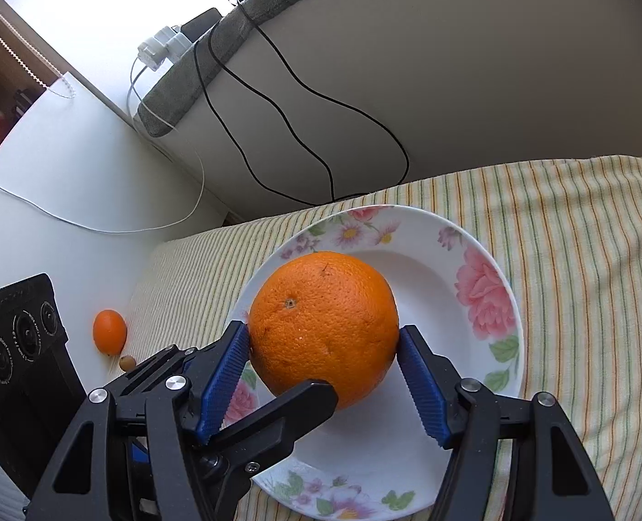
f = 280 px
<question>Does the gap between the lens and the plate at column 489, row 263 exceed 30 centimetres?</question>
<answer>no</answer>
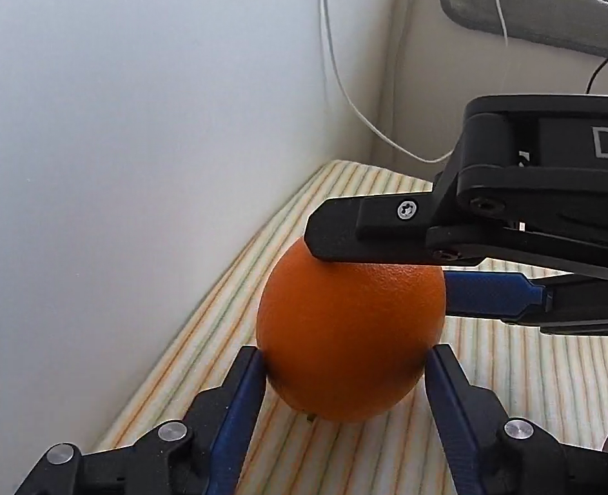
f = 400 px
<question>Does the gap between the lens and the orange at column 351, row 333 exceed 6 centimetres?</question>
<answer>yes</answer>
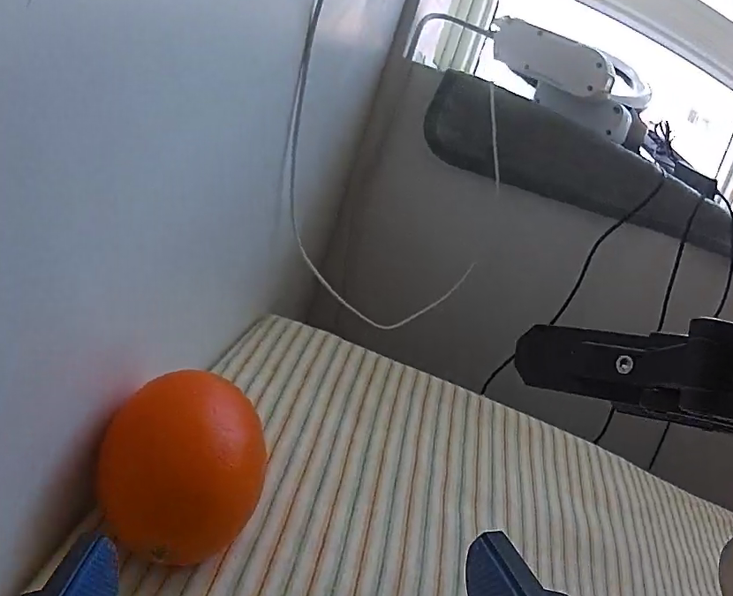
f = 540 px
<question>Does the gap between the lens and the surface at column 159, row 21 exceed 7.2 centimetres?</question>
<answer>yes</answer>
